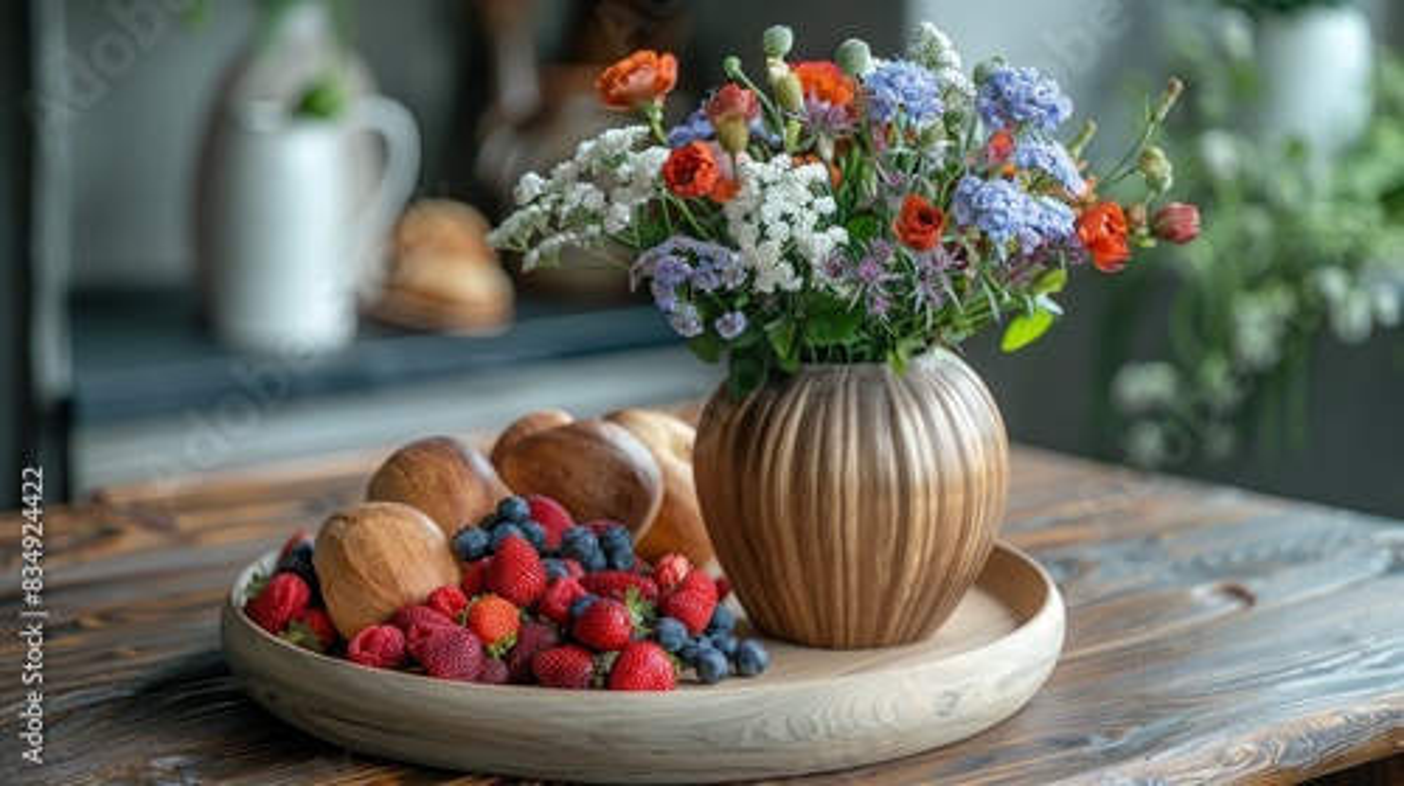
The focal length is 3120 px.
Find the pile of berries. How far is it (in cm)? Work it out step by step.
Pixel: (543, 613)
Endpoints: (251, 596), (762, 647)
Size in pixels = √((762 - 251)² + (647 - 596)²) = 514 px
True size ≈ 24.3 cm
Depth = focal length × true size / size in pixels = 3120 × 24.3 / 514 = 147.5 cm
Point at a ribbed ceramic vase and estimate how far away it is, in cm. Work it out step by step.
Pixel: (855, 498)
Endpoints: (717, 548), (1006, 442)
Size in pixels = √((1006 - 717)² + (548 - 442)²) = 308 px
True size ≈ 15.0 cm
Depth = focal length × true size / size in pixels = 3120 × 15.0 / 308 = 151.9 cm
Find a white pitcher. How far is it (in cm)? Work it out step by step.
Pixel: (301, 220)
Endpoints: (248, 349), (358, 96)
Size in pixels = √((358 - 248)² + (349 - 96)²) = 276 px
True size ≈ 24.6 cm
Depth = focal length × true size / size in pixels = 3120 × 24.6 / 276 = 278.1 cm
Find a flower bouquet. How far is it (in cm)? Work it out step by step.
Pixel: (843, 203)
Endpoints: (489, 237), (1191, 209)
Size in pixels = √((1191 - 489)² + (237 - 209)²) = 703 px
True size ≈ 33.3 cm
Depth = focal length × true size / size in pixels = 3120 × 33.3 / 703 = 147.8 cm
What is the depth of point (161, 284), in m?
3.035
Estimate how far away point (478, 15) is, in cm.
315.2
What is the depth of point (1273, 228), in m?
2.721
